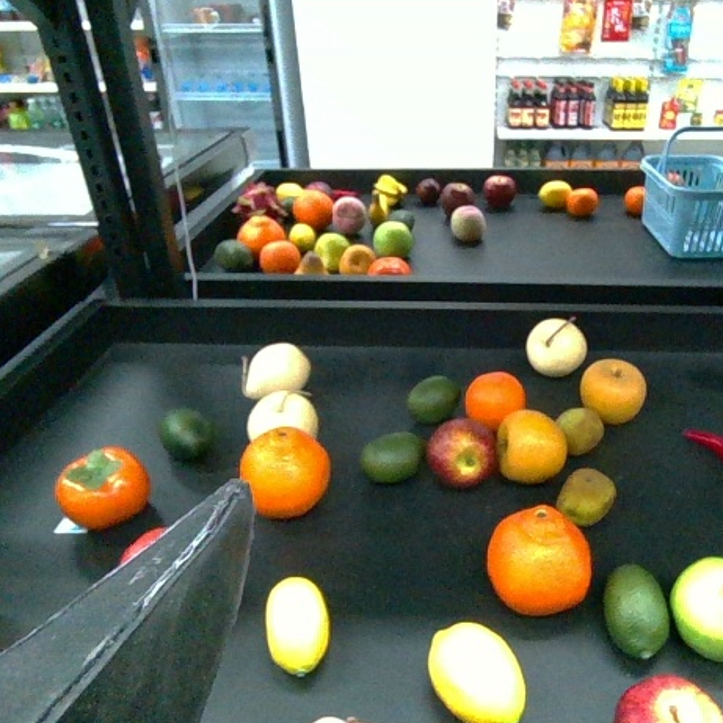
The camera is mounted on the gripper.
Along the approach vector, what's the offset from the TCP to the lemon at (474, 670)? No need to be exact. 23cm.
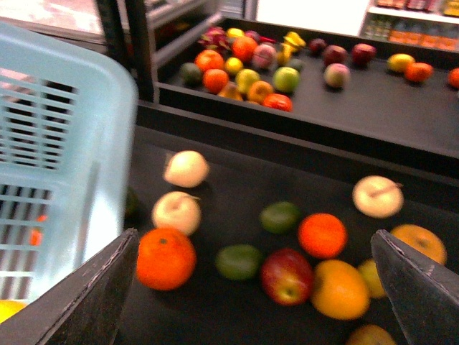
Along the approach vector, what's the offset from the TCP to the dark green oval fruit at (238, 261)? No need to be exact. 25cm.
